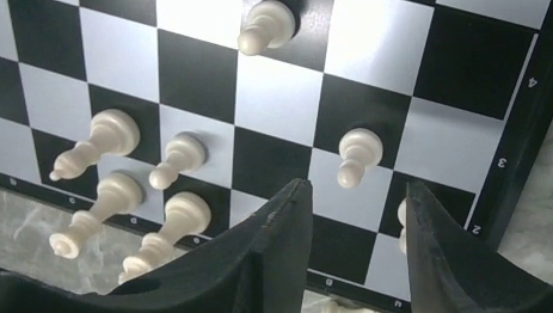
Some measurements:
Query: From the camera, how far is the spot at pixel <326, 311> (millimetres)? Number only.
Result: 254
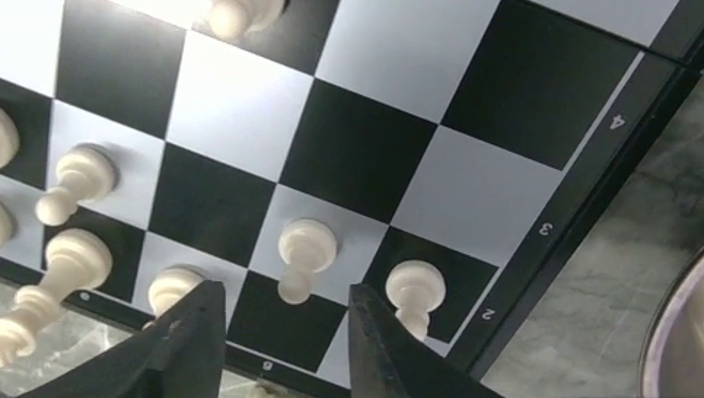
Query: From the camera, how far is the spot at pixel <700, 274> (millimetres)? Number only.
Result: 138
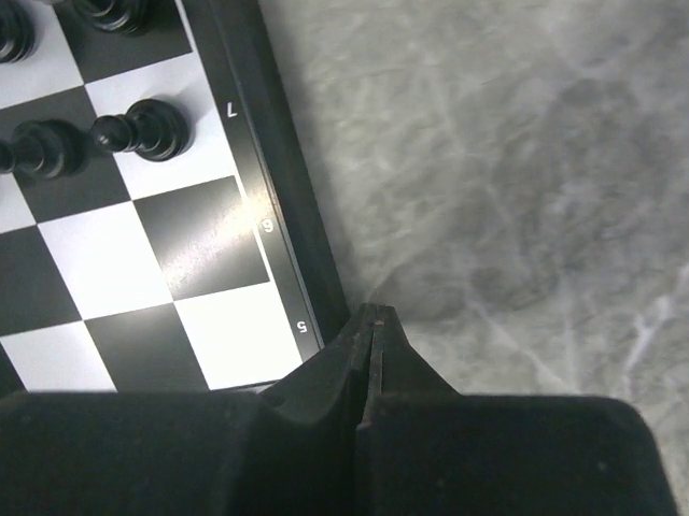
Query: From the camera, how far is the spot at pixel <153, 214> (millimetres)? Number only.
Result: 151
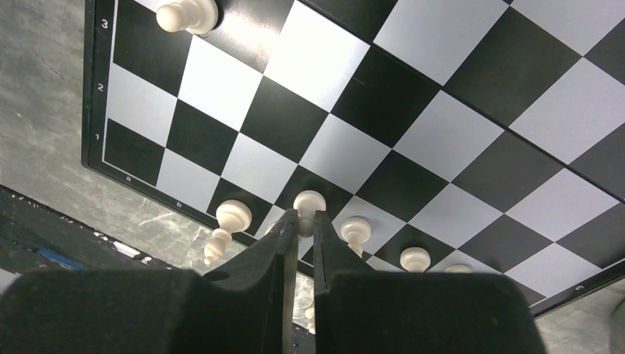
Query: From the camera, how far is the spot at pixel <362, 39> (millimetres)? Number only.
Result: 117
